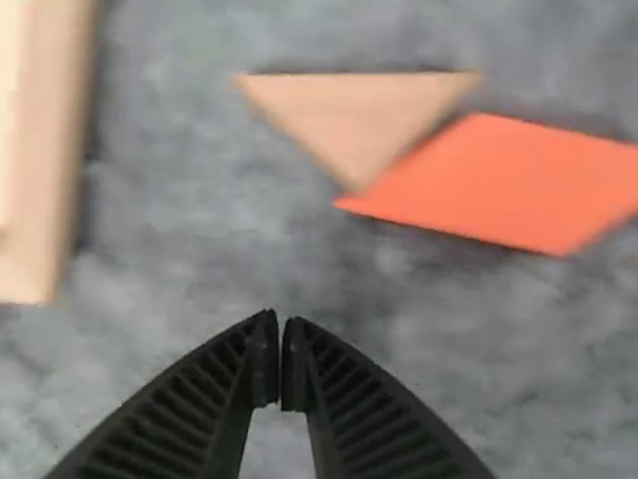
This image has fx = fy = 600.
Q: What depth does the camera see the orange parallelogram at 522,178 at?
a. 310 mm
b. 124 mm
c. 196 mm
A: b
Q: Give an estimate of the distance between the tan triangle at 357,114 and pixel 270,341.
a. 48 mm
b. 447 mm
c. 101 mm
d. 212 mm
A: a
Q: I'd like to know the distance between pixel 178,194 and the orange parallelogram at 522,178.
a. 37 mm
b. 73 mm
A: b
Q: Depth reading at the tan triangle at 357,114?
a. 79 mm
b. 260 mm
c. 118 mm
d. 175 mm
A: c
